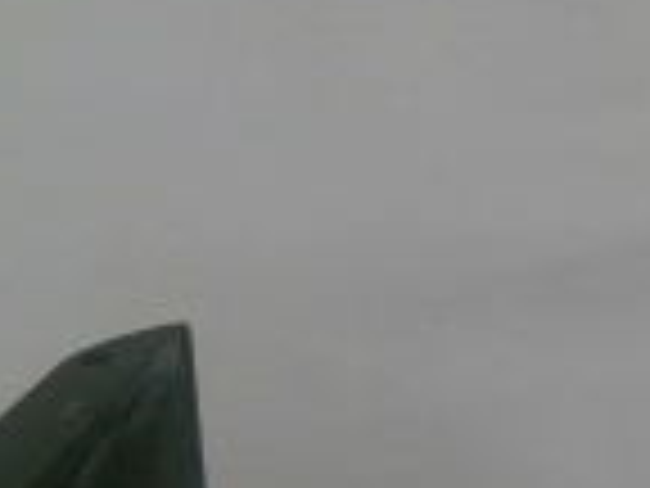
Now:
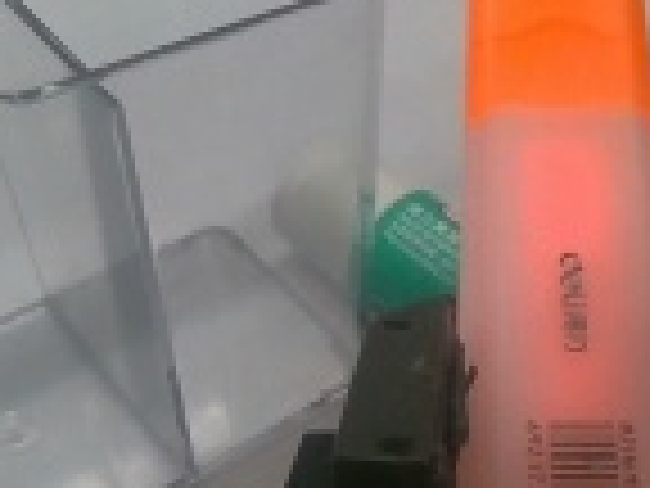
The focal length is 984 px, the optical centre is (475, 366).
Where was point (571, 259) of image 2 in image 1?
out of view
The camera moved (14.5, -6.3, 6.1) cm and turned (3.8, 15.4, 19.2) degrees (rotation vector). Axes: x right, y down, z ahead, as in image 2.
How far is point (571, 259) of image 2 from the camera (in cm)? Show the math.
In image 1: out of view, so can't triangulate
Estimated depth ~ 9.4 cm
